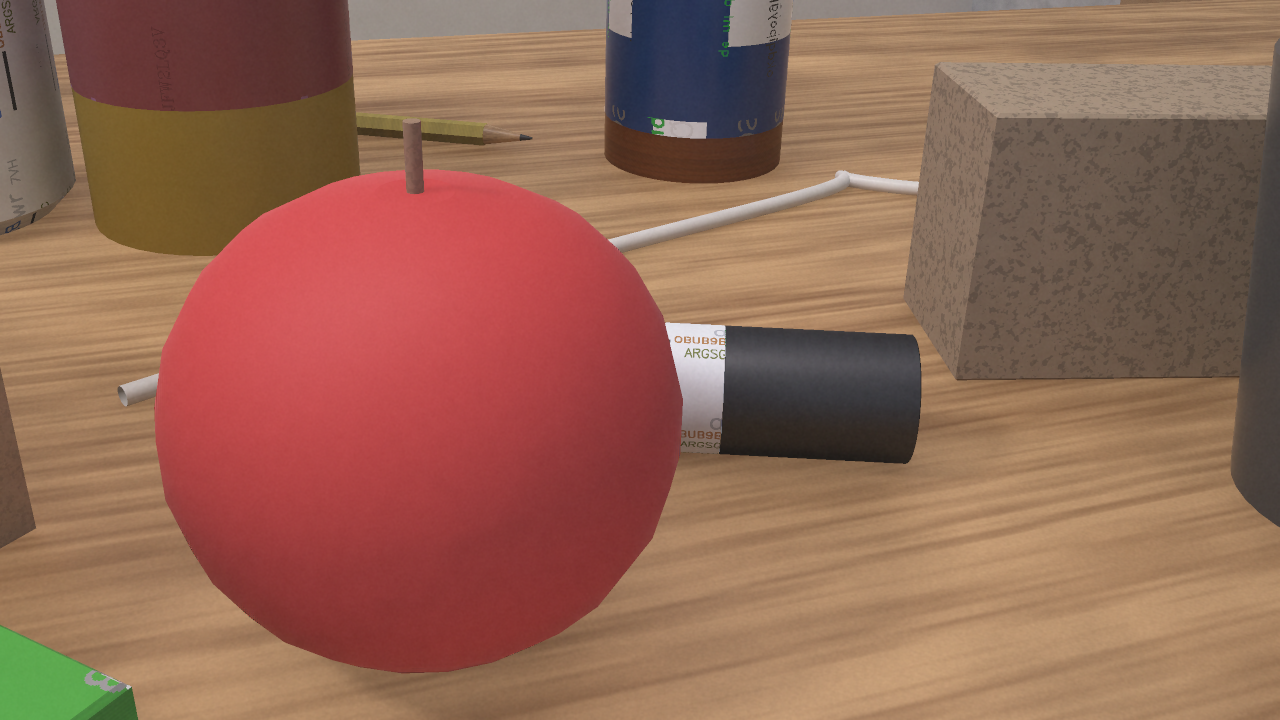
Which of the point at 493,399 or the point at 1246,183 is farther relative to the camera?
the point at 1246,183

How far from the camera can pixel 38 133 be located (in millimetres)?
349

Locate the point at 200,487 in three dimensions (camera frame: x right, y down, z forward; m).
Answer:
(-0.058, 0.017, 0.165)

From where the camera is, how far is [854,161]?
0.434 m

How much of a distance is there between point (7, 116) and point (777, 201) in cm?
21.7

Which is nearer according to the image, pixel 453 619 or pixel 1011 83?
pixel 453 619

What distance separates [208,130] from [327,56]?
3.8 centimetres

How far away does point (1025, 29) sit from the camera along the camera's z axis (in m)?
0.638

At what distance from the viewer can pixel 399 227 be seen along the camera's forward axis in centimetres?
16.9

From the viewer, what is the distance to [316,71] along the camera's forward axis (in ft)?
1.112

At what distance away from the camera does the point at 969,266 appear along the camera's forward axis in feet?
0.913

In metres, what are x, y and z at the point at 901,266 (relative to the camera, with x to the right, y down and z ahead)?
(0.073, -0.026, 0.350)

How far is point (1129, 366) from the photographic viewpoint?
0.290 metres

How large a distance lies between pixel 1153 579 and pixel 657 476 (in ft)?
0.330

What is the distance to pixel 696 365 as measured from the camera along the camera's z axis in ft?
0.796

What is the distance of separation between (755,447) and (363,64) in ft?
1.147

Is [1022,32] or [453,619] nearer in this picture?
[453,619]
